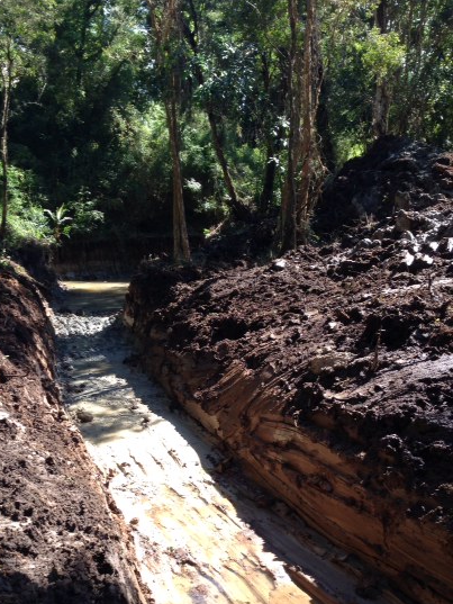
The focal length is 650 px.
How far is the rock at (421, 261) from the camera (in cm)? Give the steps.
Edges: (410, 266), (433, 259)
Actual size ≈ 30.4 cm
Size in pixels = sqrt((433 - 410)^2 + (266 - 259)^2) = 24 px
Depth = focal length * actual size / size in pixels = 650 * 30.4 / 24 = 823.3 cm
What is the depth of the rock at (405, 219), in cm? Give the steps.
Edges: (403, 209), (403, 232)
Actual size ≈ 33.8 cm
Size in pixels = 232 - 209 = 23 px
Depth = focal length * actual size / size in pixels = 650 * 33.8 / 23 = 955.2 cm
